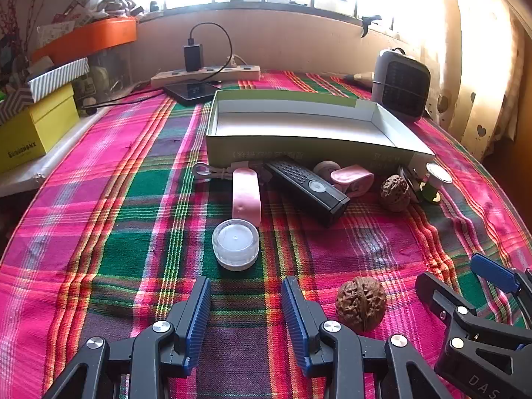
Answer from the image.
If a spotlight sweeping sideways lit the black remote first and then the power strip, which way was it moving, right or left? left
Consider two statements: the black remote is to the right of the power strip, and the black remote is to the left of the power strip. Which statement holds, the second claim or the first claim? the first claim
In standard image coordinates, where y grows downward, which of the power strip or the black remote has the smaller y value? the power strip
